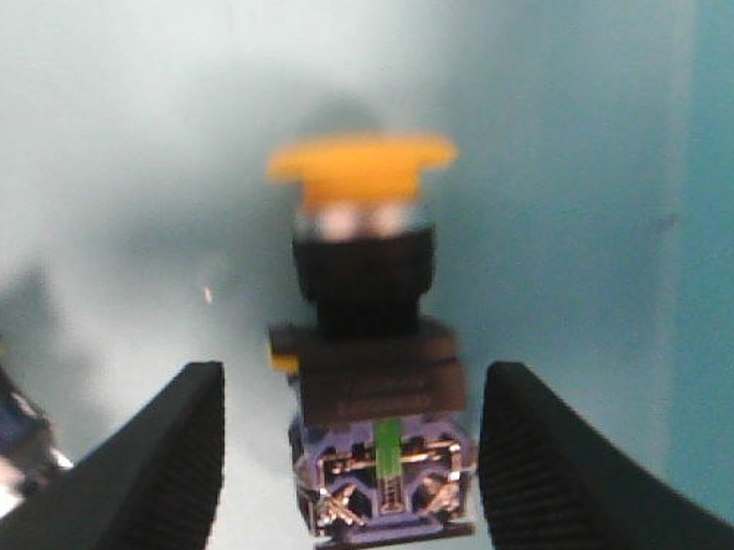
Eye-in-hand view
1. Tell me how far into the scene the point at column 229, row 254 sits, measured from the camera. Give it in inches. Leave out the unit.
7.0
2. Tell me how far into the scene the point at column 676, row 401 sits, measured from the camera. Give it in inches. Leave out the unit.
7.0
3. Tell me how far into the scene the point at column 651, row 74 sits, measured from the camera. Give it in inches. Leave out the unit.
7.3
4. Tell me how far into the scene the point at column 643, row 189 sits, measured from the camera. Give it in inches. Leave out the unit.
7.4
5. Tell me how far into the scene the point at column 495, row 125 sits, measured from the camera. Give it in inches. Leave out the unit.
7.3
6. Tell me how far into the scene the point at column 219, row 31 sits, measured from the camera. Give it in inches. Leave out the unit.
6.8
